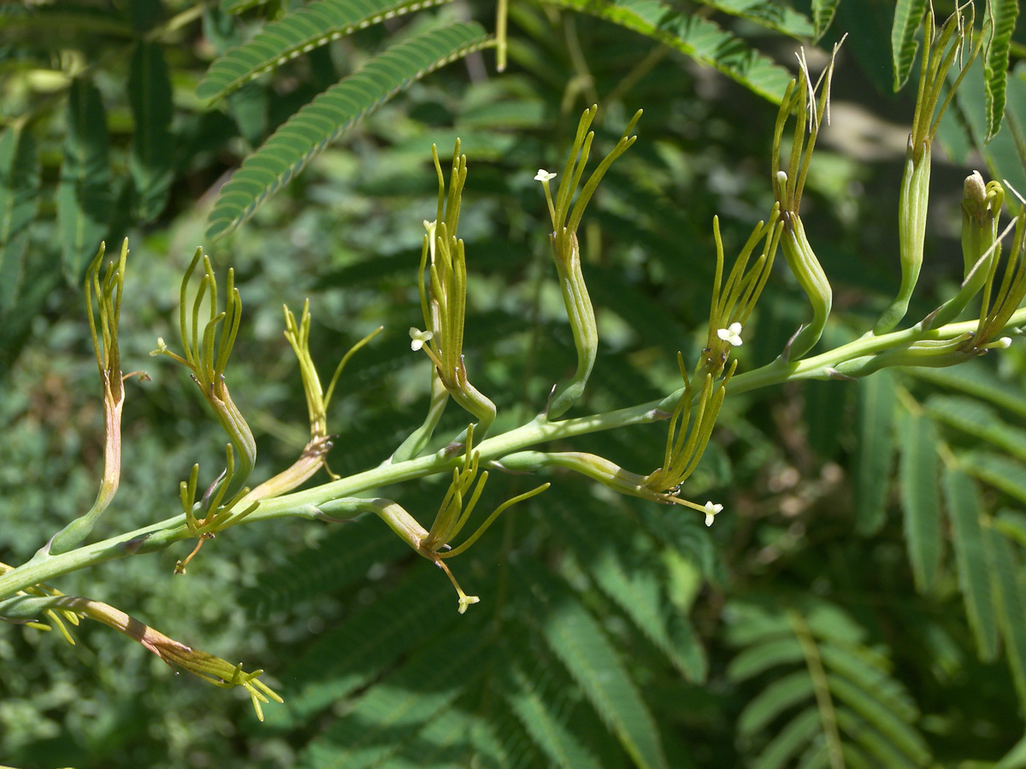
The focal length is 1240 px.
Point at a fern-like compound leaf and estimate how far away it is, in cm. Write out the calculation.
Position in the image: (335, 119)
Edges: (206, 230), (471, 22)
Span in pixels = sqrt((471 - 206)**2 + (230 - 22)**2) = 337 px
True span ~ 6.0 cm
Depth = focal length * true span / span in pixels = 1240 * 6.0 / 337 = 22.1 cm
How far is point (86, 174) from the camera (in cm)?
26.3
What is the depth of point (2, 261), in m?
0.25
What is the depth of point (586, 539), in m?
0.29
